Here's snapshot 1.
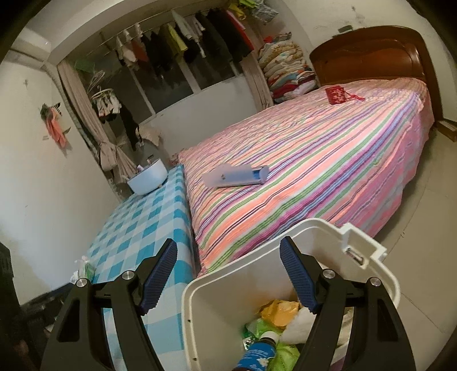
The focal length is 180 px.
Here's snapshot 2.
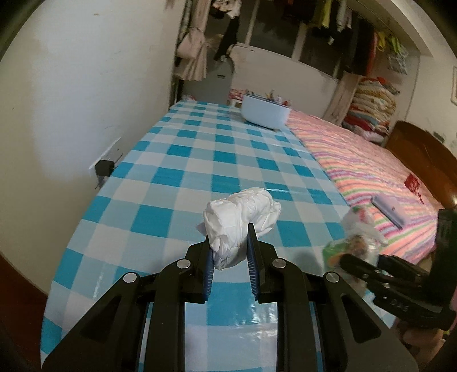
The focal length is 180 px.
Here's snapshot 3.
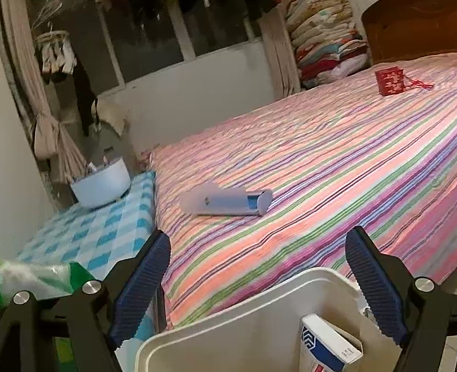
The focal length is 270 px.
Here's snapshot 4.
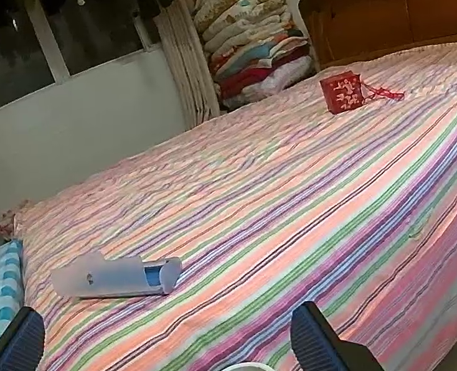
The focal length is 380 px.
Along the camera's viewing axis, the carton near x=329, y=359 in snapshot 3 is 21.2 centimetres out.
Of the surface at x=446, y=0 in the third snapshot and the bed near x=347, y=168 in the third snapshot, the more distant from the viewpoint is the surface at x=446, y=0 in the third snapshot.
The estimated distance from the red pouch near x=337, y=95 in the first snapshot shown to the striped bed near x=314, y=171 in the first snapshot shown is 70.7 centimetres.
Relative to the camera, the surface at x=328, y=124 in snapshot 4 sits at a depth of 90.2 centimetres.
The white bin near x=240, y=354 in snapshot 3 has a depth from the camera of 25.3 centimetres.
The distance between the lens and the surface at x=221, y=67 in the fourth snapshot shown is 282.0 centimetres.
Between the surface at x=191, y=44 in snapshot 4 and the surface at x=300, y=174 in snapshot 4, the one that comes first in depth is the surface at x=300, y=174 in snapshot 4.
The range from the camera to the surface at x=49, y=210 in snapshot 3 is 146.6 centimetres.
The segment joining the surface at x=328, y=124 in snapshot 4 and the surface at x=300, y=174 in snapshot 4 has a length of 33.5 centimetres.
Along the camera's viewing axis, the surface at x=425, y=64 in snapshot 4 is 128.3 centimetres out.
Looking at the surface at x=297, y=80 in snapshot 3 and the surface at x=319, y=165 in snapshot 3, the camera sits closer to the surface at x=319, y=165 in snapshot 3.
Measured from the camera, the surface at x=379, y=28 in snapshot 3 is 184.1 centimetres away.
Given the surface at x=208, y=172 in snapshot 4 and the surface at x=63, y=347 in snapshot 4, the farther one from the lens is the surface at x=208, y=172 in snapshot 4.
